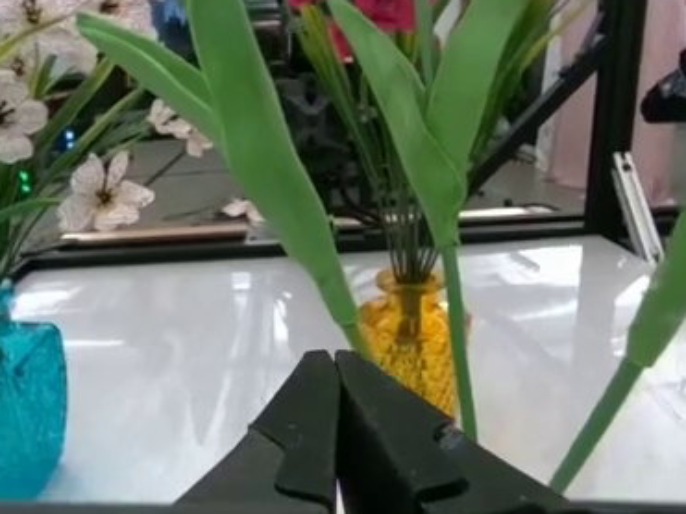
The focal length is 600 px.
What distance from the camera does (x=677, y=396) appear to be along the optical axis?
43.7 centimetres

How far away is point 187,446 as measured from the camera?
0.389m

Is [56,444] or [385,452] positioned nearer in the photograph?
[385,452]

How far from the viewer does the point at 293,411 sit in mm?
78

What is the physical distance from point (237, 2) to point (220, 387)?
37.3cm

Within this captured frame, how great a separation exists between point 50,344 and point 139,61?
0.248m

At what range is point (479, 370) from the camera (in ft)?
1.572

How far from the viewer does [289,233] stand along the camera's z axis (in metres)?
0.153

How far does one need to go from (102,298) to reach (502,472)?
641 millimetres

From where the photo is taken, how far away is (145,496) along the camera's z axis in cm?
34.1

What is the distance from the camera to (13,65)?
0.237 meters

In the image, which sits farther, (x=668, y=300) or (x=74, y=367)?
(x=74, y=367)

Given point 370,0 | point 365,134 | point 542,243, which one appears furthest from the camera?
point 542,243

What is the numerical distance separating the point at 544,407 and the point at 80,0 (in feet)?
1.226

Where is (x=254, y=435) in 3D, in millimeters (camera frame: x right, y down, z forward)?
(-11, 22, 71)

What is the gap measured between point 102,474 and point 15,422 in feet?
0.216

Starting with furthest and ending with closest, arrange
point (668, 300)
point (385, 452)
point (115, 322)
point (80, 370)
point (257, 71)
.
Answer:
1. point (115, 322)
2. point (80, 370)
3. point (257, 71)
4. point (668, 300)
5. point (385, 452)

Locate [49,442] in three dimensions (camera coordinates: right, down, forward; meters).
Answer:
(-0.182, 0.115, 0.348)

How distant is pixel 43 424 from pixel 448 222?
0.285m

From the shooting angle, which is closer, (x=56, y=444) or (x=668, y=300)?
(x=668, y=300)

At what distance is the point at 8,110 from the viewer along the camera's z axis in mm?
239

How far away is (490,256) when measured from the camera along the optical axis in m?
0.734

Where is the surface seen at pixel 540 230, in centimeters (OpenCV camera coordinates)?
(25.0, -3.3, 79.9)
